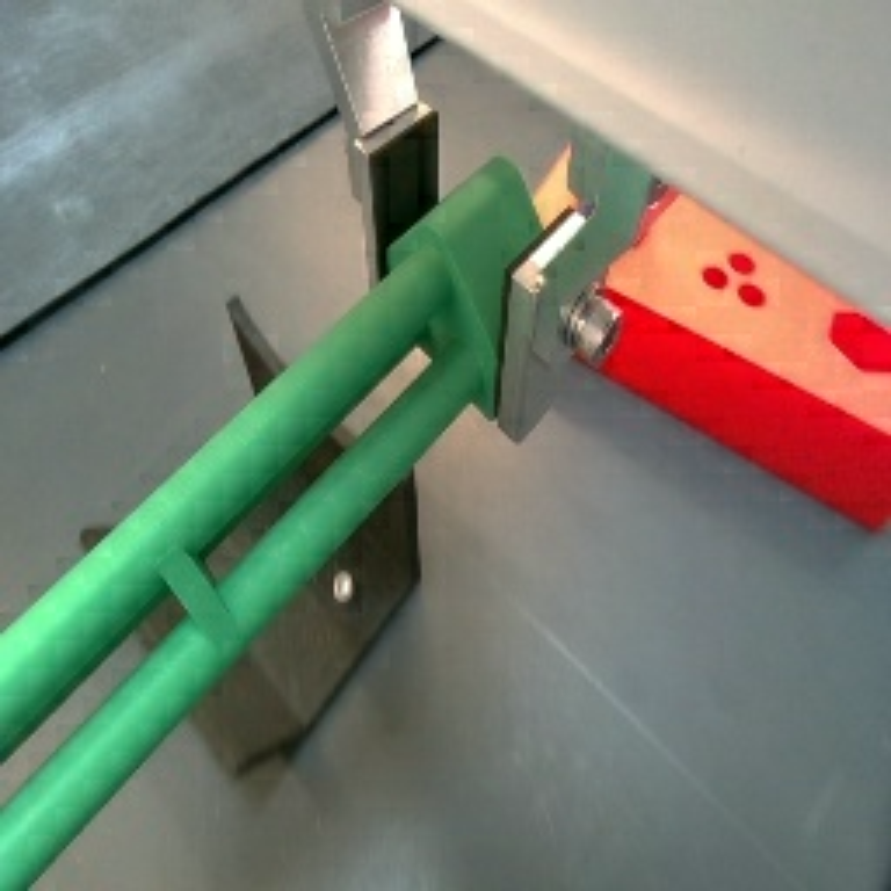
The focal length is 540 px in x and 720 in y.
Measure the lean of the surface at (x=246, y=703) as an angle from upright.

39 degrees.

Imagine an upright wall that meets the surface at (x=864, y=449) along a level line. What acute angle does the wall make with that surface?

0 degrees.

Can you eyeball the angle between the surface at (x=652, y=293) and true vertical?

89 degrees.

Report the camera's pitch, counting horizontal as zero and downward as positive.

54 degrees.

